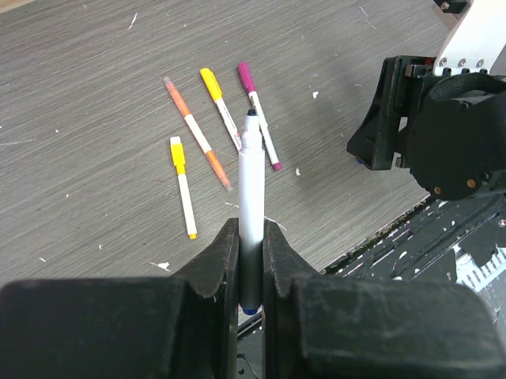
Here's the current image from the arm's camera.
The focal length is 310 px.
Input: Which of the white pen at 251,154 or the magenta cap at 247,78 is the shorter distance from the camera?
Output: white pen
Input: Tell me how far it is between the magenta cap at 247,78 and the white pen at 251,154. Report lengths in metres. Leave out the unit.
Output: 0.300
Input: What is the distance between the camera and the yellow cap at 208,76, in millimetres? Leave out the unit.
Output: 365
